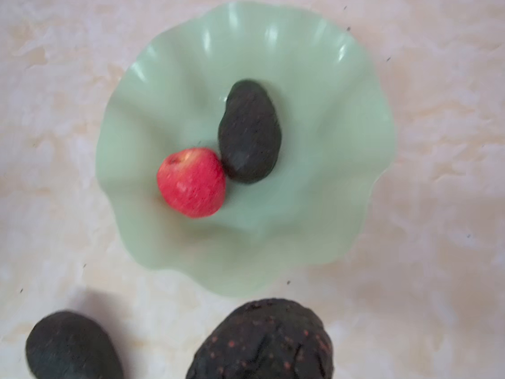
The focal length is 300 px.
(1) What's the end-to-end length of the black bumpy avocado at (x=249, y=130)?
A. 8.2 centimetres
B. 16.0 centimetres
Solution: A. 8.2 centimetres
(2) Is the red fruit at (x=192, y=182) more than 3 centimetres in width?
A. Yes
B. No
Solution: A. Yes
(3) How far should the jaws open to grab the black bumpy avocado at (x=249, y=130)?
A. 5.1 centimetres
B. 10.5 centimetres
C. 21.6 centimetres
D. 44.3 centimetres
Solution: A. 5.1 centimetres
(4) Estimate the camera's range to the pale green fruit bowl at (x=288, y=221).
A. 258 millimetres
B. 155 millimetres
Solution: A. 258 millimetres
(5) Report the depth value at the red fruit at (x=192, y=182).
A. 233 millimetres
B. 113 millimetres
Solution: A. 233 millimetres
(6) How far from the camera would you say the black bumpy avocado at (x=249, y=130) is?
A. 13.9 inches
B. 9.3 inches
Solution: B. 9.3 inches
